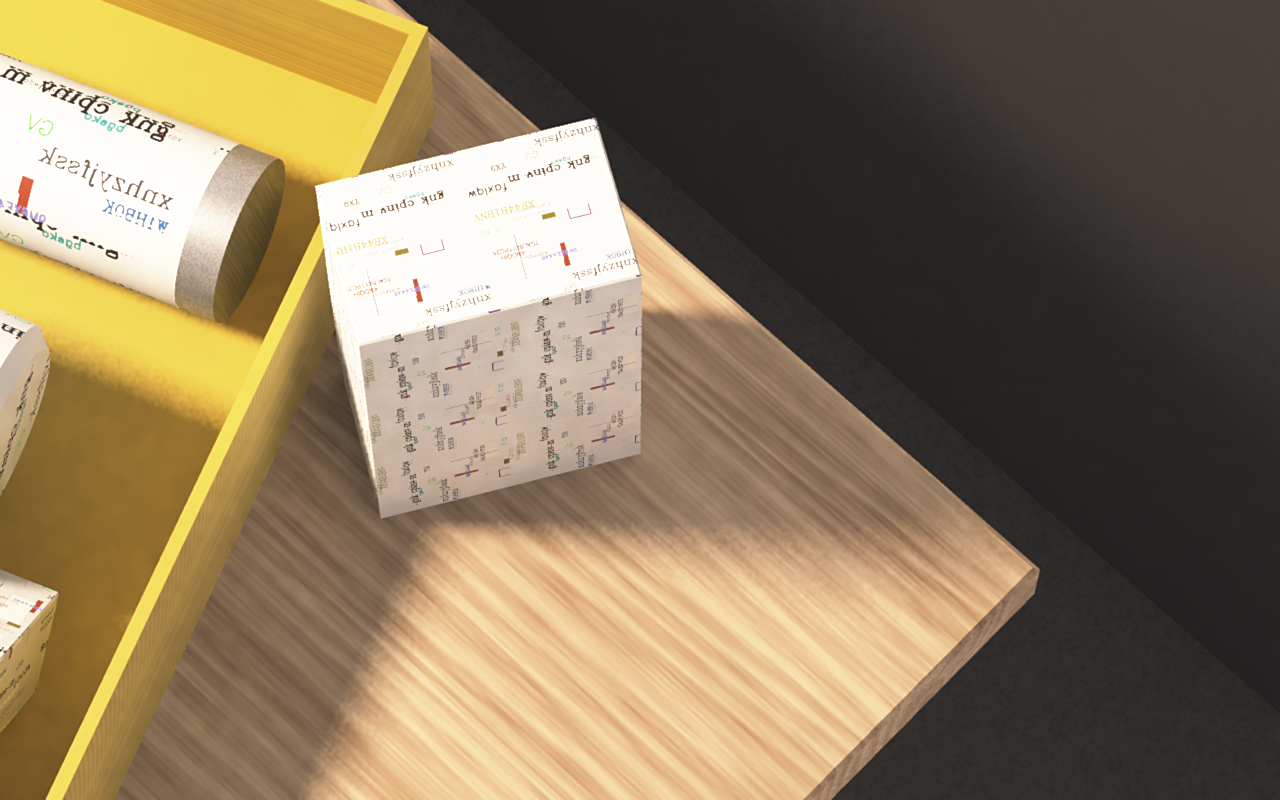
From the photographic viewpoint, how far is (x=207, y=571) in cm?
174.9

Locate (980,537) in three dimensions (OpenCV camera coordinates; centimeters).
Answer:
(12.2, 4.9, 177.7)

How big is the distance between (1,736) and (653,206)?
2.988 feet

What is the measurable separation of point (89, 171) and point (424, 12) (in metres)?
0.894

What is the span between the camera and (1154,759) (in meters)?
2.486

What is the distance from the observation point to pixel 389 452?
1.721 metres

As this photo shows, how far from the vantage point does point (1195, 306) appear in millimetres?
2196

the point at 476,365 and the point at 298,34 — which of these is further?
the point at 298,34

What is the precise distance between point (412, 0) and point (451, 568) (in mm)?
913

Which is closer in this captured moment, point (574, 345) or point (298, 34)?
point (574, 345)

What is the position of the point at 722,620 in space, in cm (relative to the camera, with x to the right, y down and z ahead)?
(2.9, 7.9, 176.5)

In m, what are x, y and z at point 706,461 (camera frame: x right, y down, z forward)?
(0.024, 0.022, 1.788)

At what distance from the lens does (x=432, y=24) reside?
2636mm

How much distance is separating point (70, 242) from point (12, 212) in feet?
0.077

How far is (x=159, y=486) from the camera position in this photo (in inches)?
70.09

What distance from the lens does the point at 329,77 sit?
1.832m

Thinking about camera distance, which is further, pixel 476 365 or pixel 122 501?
pixel 122 501

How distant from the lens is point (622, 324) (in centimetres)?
167.1

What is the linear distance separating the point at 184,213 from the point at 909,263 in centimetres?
73.5

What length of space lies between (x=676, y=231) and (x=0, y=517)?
0.864 metres

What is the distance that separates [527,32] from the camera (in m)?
2.604
